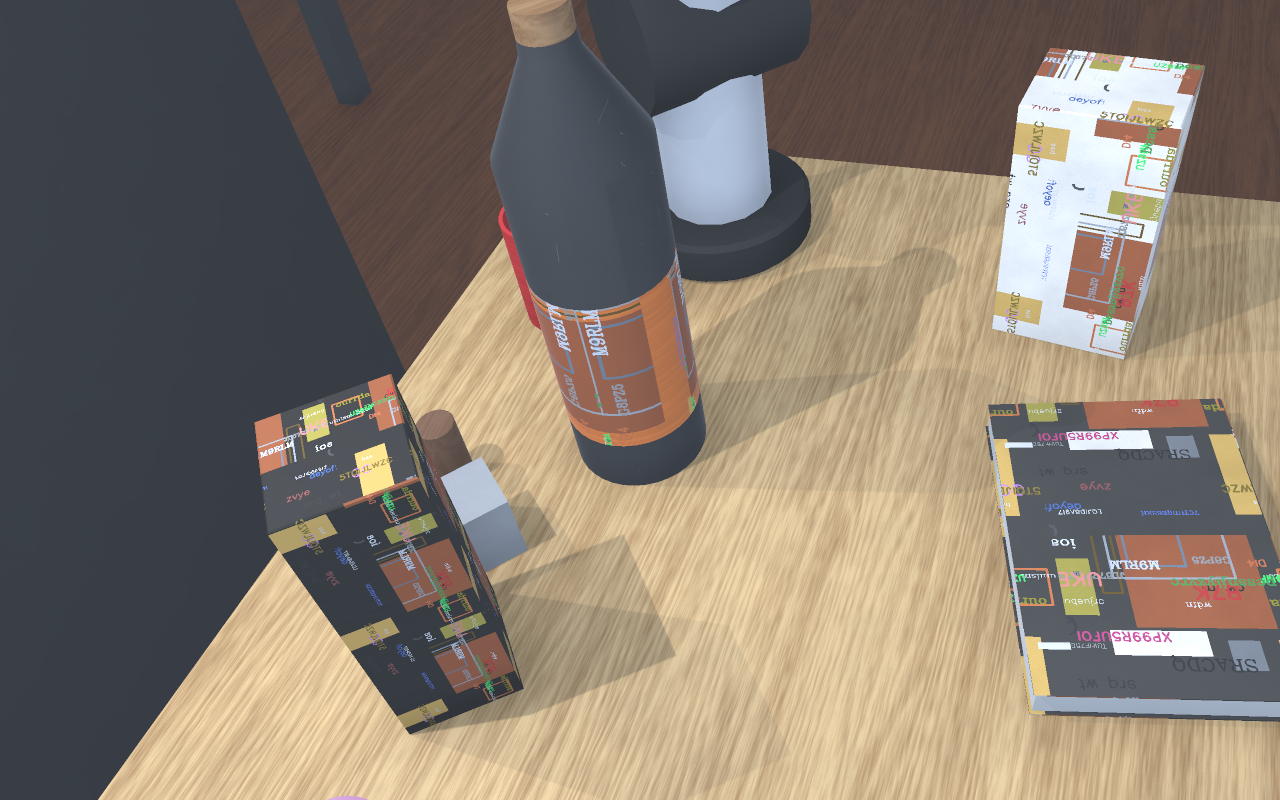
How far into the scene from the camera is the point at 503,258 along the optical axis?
86.7 cm

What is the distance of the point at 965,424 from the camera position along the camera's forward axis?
2.202 ft

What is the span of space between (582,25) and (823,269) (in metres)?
1.824

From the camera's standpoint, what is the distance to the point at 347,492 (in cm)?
45.3

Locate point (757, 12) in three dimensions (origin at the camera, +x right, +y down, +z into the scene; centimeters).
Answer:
(7.6, -25.1, 67.6)

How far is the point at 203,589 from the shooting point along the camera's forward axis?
1.134m

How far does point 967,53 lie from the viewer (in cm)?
208.5

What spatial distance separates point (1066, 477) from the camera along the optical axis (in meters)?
0.606

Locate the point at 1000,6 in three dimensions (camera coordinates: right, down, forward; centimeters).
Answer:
(75.7, -82.6, 218.8)

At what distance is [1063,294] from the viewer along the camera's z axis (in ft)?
2.210

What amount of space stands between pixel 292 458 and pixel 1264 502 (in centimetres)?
53.2

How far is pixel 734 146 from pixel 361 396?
1.220ft

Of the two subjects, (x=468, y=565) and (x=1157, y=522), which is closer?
(x=468, y=565)

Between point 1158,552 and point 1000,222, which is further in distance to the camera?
point 1000,222

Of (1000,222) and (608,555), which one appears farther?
(1000,222)

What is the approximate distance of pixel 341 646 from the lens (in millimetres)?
631

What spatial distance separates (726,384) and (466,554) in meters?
0.255
